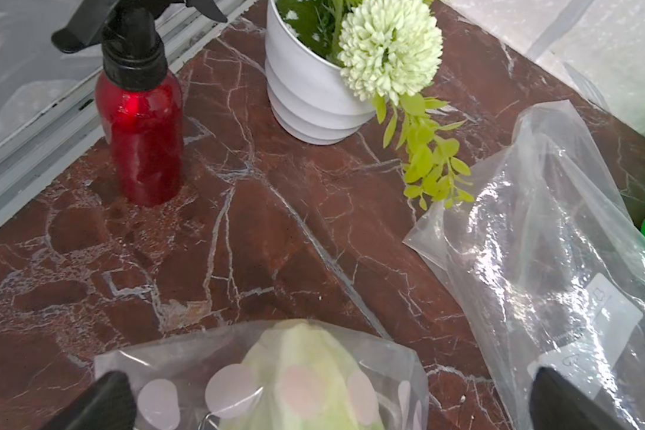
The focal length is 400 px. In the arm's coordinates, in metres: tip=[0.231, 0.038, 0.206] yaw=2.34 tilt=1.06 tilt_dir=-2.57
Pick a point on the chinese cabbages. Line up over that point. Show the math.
Chinese cabbages: pixel (301, 403)
Going straight down, the gripper lands at: (250, 412)
Gap right in the image ≈ 0.024 m
Gap up in the image ≈ 0.003 m
Image right, in the arm's axes = (cos(yaw), sin(yaw)) = (cos(2.34), sin(2.34)) = (-0.696, 0.718)
Image up, in the arm's axes = (-sin(yaw), cos(yaw)) = (-0.718, -0.696)
Move = gap right * image right + gap up * image up = 0.024 * (-0.696, 0.718) + 0.003 * (-0.718, -0.696) = (-0.019, 0.015) m
New position = tip + move = (0.231, 0.038) + (-0.019, 0.015) = (0.212, 0.053) m
Length of the move = sqrt((-0.019)^2 + 0.015^2) = 0.024 m
Lined up before the move (within 0.02 m)? 0.024 >= 0.02, so no
